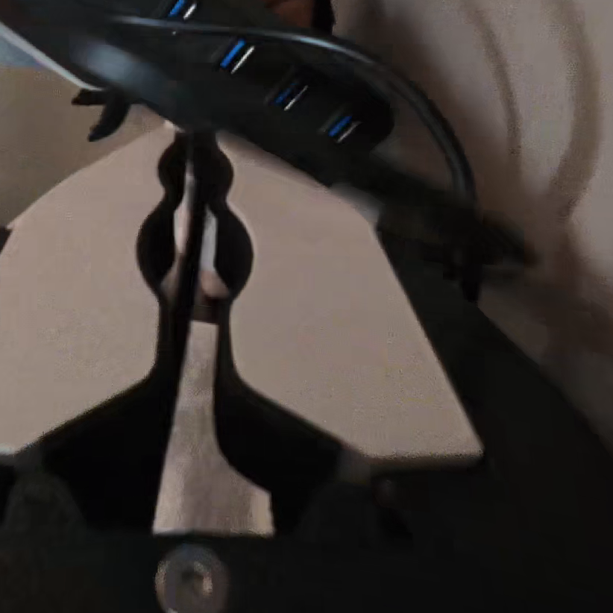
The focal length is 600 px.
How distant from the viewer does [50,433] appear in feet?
0.219

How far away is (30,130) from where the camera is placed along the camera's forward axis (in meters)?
4.386

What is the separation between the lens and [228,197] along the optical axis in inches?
4.04

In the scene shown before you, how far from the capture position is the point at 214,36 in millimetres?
164

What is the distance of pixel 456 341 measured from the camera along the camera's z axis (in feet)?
0.284

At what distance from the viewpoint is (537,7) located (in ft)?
0.360

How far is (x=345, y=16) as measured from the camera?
0.287 metres
